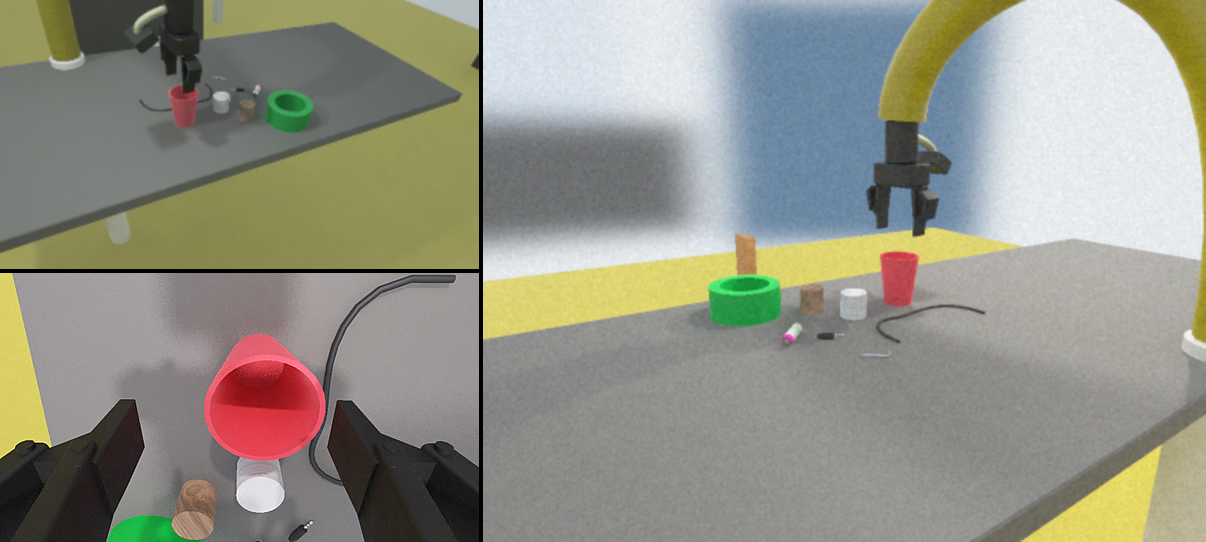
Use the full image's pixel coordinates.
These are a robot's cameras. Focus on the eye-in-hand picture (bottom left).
(1) depth check: the spot at pixel x=124, y=325 vs the plug seen at x=299, y=531, which is farther
Solution: the plug seen at x=299, y=531
(2) Between the spot at pixel x=192, y=463 and the cylinder seen at x=259, y=484, how far is it? Answer in metres.
Solution: 0.074 m
(3) the cylinder seen at x=259, y=484 further from lens than the spot at pixel x=204, y=540
Solution: no
(4) What distance separates the plug seen at x=299, y=531 from the spot at pixel x=25, y=293? Answer in metres.
Solution: 0.320 m
(5) Of the spot at pixel x=237, y=437 and the cup seen at x=264, y=401, which one is farther from the camera?
Solution: the cup seen at x=264, y=401
(6) Check which of the spot at pixel x=192, y=463 and the spot at pixel x=138, y=275 is farther from the camera.
Solution: the spot at pixel x=192, y=463
(7) Give me the depth of the spot at pixel x=362, y=366. Answer in metres.
Solution: 0.225 m
(8) I'd like the distance from the camera to the spot at pixel x=25, y=293. Answer in metres.
Solution: 0.203 m
